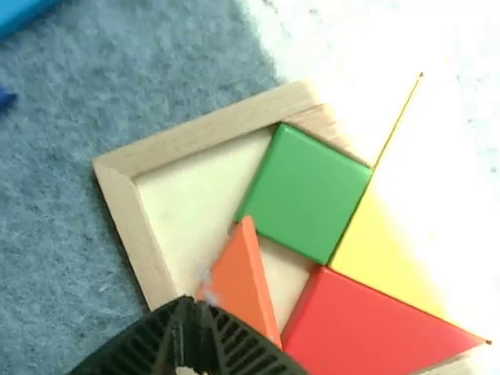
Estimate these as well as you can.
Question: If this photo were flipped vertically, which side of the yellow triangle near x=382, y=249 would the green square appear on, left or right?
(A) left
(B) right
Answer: A

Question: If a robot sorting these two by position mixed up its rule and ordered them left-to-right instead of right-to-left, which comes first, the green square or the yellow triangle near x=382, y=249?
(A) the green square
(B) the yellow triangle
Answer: A

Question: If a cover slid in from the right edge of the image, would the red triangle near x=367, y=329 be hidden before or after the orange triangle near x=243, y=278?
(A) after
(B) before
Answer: B

